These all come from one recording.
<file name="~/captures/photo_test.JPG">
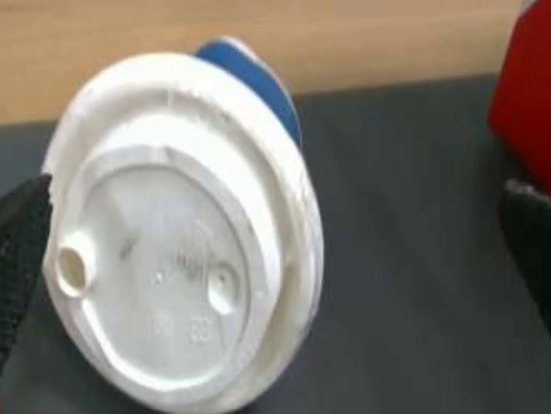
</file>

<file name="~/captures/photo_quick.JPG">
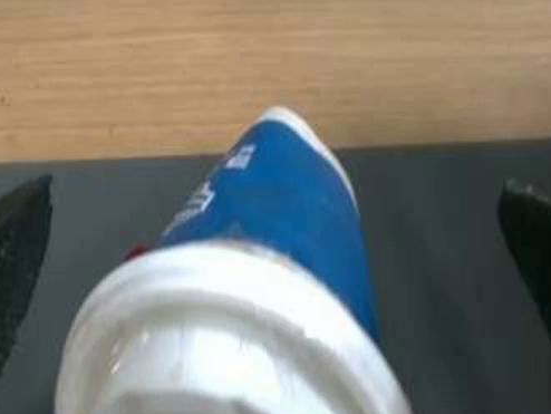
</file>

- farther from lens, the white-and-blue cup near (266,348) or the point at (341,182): the point at (341,182)
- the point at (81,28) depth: 33.3 cm
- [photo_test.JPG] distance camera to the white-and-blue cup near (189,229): 15.6 cm
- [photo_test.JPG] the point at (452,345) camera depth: 22.1 cm
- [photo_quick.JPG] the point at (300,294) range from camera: 11.6 cm
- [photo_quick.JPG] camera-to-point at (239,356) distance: 11.2 cm
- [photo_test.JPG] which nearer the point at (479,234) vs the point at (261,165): the point at (261,165)
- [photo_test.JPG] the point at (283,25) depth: 40.7 cm
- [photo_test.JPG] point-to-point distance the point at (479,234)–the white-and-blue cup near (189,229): 16.4 cm
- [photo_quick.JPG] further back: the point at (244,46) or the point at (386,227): the point at (244,46)
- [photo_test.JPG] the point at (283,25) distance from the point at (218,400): 27.7 cm
